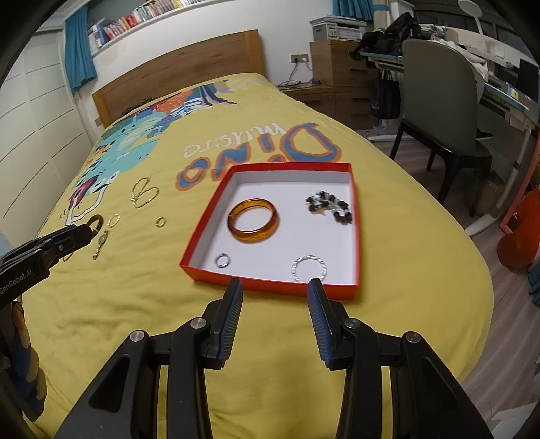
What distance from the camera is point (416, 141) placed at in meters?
1.413

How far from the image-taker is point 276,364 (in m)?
0.169

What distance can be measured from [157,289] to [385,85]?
1766 mm

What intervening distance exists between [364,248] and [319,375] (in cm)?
15.7

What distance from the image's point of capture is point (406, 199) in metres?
0.290

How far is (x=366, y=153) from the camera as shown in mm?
403

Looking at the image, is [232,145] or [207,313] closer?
[207,313]

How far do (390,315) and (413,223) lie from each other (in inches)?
5.82

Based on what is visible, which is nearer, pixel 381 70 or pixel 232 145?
pixel 232 145

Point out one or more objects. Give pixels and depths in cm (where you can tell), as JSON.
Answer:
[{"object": "small silver ring", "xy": [223, 261]}, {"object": "dark bead bracelet", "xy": [329, 206]}, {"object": "small gold ring", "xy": [161, 222]}, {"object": "white floor", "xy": [261, 263], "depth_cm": 25.8}, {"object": "twisted silver bracelet", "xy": [309, 268]}, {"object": "grey chair", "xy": [439, 101]}]

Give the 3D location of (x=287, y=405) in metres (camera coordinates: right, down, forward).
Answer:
(0.011, 0.161, 0.142)

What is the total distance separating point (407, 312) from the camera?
0.178 m

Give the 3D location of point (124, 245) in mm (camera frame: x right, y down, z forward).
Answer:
(-277, 28, 309)

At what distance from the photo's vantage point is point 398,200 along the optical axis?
29.0cm

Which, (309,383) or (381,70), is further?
(381,70)

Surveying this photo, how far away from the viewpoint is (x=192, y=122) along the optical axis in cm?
74.7

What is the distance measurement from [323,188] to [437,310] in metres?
0.247

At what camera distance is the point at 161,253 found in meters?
0.285
